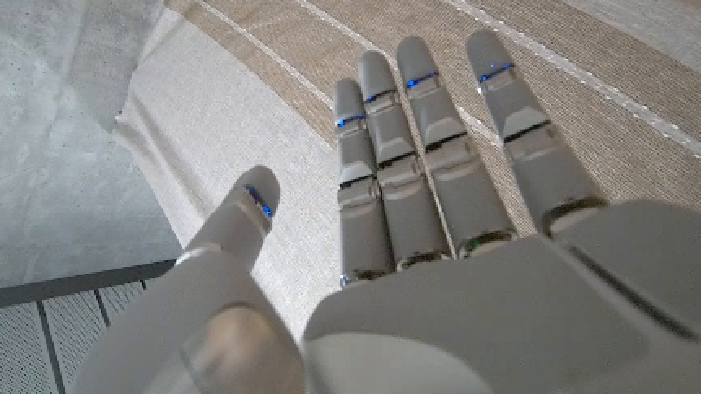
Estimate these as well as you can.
nearest pick (the point at <59, 269>, the point at <300, 137>): the point at <300, 137>
measured depth of the point at <13, 334>: 1064 mm
estimated depth of the point at <109, 147>: 1103 mm
3D dist the point at <557, 21> to the point at <300, 137>: 403 mm
camera depth of the point at <12, 266>: 1118 mm
depth to the point at <75, 354>: 1118 mm
